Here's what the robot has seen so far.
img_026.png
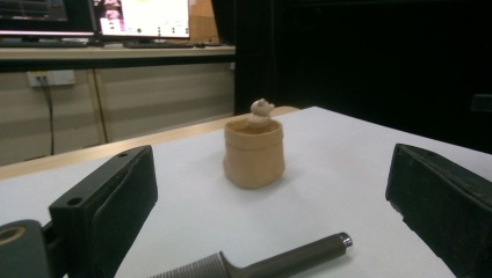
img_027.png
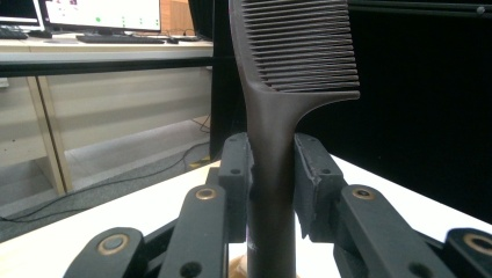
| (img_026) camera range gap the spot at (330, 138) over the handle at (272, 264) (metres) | 0.30 |
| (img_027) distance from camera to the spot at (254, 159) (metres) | 0.09 |
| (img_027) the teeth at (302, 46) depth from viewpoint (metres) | 0.09 |
